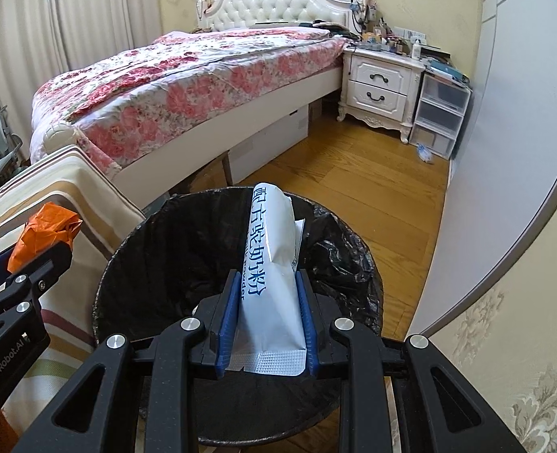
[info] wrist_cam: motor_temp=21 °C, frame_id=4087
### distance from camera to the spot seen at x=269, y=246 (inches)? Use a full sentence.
The range from the camera to the spot seen at x=269, y=246 is 4.2 in.

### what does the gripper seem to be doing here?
putting trash in a bin

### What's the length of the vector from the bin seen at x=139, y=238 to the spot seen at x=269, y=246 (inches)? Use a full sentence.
As the crow flies, the bin seen at x=139, y=238 to the spot seen at x=269, y=246 is 8.4 in.

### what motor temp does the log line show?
the log shows a motor temp of 21 °C.

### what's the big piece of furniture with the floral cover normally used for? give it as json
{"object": "bed", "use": "sleeping"}

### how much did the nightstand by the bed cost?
can't tell from the photo

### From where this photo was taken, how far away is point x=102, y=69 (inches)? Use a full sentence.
Looking through the camera, point x=102, y=69 is about 44.8 in away.

